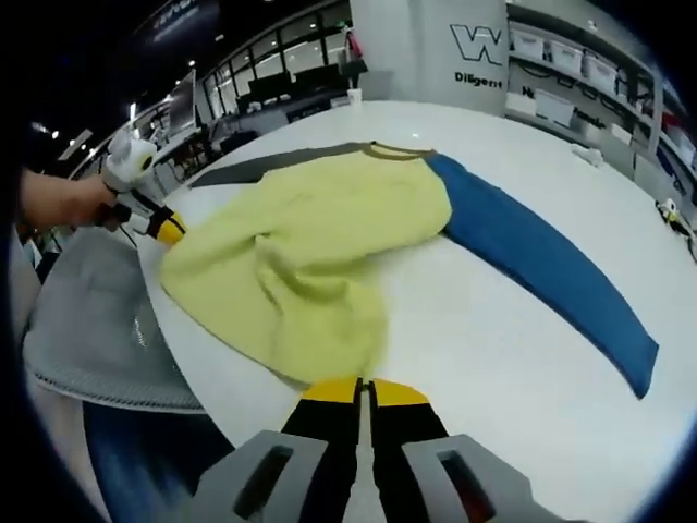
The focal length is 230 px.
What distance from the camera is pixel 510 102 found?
1.191 metres

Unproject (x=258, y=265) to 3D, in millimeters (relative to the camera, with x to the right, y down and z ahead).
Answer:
(-98, -7, 206)

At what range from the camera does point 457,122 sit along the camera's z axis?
1.828 ft

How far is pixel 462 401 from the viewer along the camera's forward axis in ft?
0.392

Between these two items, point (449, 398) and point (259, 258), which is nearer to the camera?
point (449, 398)

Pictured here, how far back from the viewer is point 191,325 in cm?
17.9

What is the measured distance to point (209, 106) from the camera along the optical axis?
376.3 cm

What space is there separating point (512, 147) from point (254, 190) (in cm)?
56.7

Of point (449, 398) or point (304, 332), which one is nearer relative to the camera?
point (449, 398)

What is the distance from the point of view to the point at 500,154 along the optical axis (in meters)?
0.372

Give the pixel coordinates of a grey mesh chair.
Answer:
(98,327)

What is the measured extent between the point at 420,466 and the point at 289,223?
238 millimetres

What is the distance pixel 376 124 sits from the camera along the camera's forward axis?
54.9 cm

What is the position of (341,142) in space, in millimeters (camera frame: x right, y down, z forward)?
(-44, -292, 455)

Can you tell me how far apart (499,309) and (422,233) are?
0.325 ft

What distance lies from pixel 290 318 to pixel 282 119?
2384 mm

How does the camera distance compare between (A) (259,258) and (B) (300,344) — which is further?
(A) (259,258)

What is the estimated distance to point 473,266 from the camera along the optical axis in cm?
18.9
